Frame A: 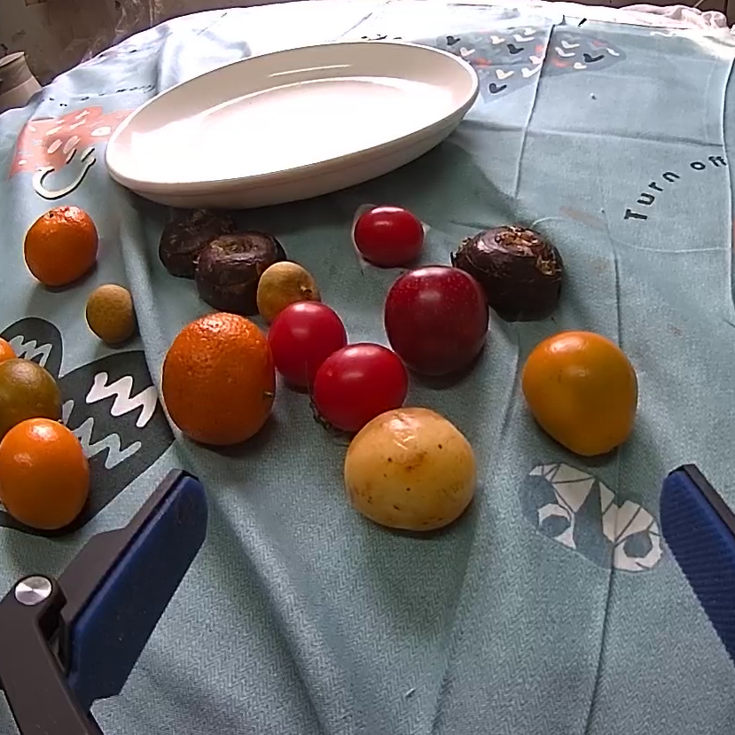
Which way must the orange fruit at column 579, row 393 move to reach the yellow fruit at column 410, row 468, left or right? Left.
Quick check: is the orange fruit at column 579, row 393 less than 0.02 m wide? No.
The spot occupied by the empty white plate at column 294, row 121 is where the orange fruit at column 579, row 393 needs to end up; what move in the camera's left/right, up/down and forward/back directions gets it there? 0.148 m left, 0.166 m up, 0.204 m forward.
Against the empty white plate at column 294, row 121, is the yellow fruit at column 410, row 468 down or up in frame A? Down.
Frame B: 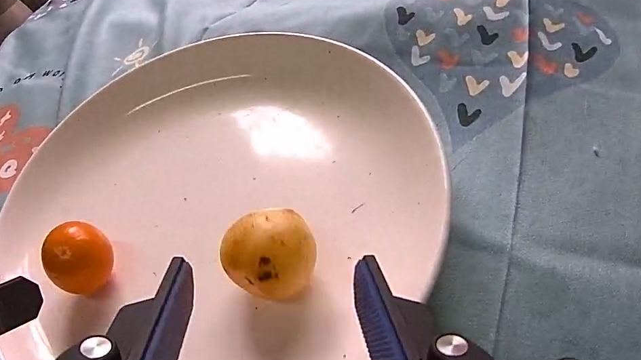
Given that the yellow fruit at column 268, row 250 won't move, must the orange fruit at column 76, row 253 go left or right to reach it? Right.
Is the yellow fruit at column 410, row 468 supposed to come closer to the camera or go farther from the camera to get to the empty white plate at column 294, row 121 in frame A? Farther.
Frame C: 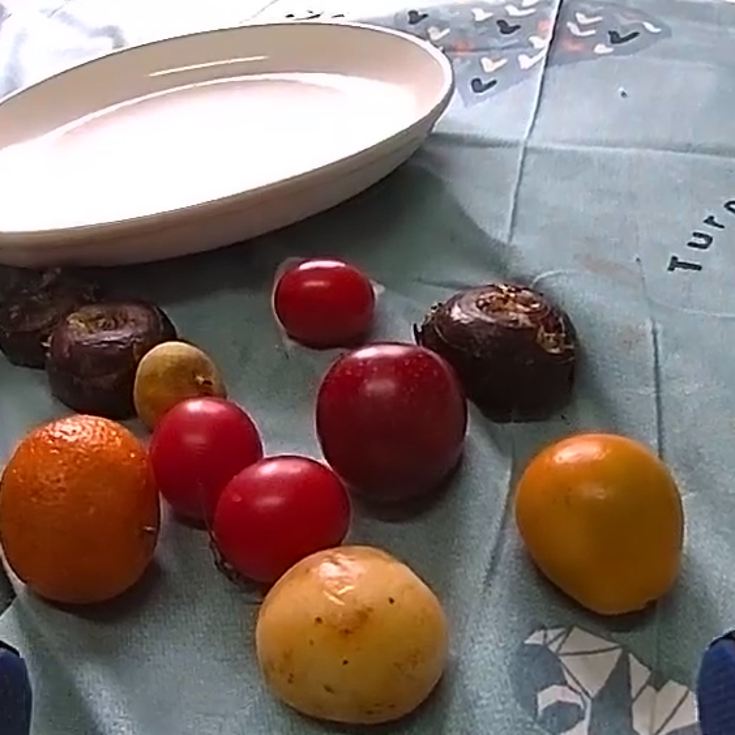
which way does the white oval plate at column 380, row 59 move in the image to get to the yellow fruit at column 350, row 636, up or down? Down.
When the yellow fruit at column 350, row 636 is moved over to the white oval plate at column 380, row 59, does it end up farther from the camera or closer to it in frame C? Farther.
